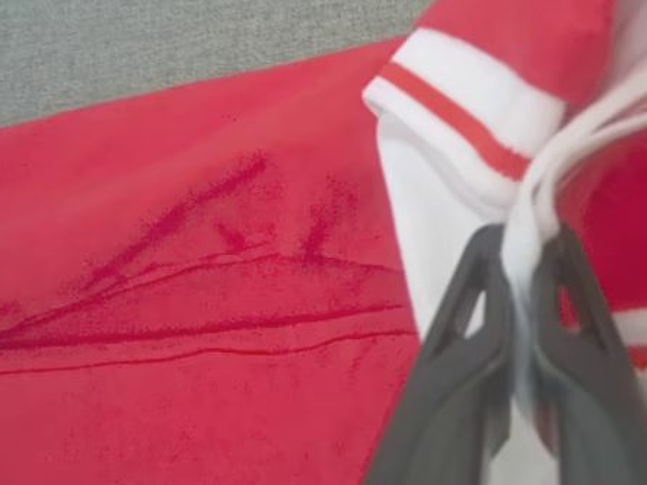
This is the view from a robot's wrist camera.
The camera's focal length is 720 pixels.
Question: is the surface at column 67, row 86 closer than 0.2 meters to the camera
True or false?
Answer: False

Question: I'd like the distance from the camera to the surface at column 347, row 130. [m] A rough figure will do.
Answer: 0.21 meters

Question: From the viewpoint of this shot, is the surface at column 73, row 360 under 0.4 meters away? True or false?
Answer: True

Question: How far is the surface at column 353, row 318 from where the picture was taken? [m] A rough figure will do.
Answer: 0.20 meters

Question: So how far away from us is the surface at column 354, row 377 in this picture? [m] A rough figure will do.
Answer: 0.20 meters

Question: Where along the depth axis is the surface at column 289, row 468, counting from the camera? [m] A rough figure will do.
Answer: 0.20 meters

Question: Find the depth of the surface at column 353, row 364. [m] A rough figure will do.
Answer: 0.20 meters

